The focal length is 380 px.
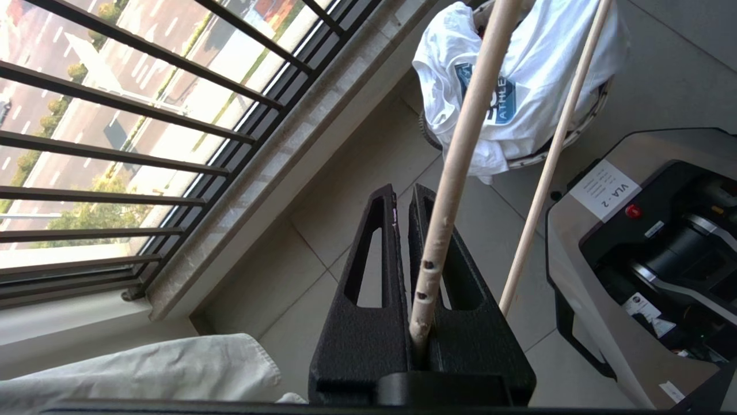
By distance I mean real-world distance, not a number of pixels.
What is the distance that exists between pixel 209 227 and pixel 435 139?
32.02 inches

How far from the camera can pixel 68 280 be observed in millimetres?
1113

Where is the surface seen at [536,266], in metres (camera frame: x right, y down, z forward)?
(0.503, 0.165, 1.126)

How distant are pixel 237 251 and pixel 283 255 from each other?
17.4 centimetres

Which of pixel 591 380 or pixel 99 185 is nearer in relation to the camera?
pixel 99 185

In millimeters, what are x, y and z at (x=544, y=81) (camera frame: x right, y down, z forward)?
(345, -254, 736)

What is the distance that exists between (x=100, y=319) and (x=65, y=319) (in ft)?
0.320

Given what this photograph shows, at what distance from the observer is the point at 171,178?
1052 mm

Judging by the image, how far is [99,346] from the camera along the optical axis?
117.8 centimetres

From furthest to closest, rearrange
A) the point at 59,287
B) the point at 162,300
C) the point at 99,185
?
1. the point at 162,300
2. the point at 59,287
3. the point at 99,185

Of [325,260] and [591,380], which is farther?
[325,260]

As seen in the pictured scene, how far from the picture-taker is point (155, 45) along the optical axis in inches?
27.11

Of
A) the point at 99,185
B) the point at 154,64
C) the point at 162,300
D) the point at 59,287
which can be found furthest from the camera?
the point at 162,300

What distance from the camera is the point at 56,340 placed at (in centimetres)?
107.0

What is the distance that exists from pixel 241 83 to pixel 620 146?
89.7cm

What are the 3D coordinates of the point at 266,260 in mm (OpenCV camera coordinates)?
(-408, 196, 1491)

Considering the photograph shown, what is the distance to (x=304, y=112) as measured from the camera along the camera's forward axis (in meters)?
1.106

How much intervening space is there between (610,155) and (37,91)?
111.5 centimetres

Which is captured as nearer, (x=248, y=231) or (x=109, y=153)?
(x=109, y=153)

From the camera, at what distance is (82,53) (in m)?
0.632

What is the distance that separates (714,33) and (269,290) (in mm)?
1584

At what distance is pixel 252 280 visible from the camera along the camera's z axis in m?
1.520

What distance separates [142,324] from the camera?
4.410 ft
